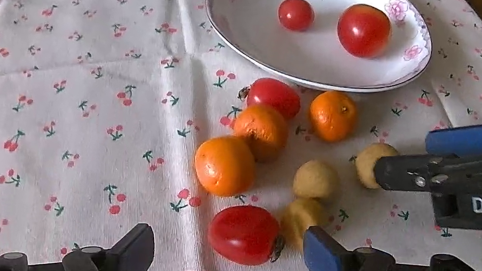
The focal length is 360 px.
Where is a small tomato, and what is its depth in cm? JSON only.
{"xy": [296, 14], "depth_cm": 26.7}
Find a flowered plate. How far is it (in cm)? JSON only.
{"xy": [247, 32], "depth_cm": 27.3}
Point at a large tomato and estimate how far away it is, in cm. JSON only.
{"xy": [363, 31], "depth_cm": 24.2}
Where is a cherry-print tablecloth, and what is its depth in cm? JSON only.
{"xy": [49, 95], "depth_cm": 24.2}
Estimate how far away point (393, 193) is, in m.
0.210
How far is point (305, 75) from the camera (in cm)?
24.6
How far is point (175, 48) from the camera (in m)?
0.273
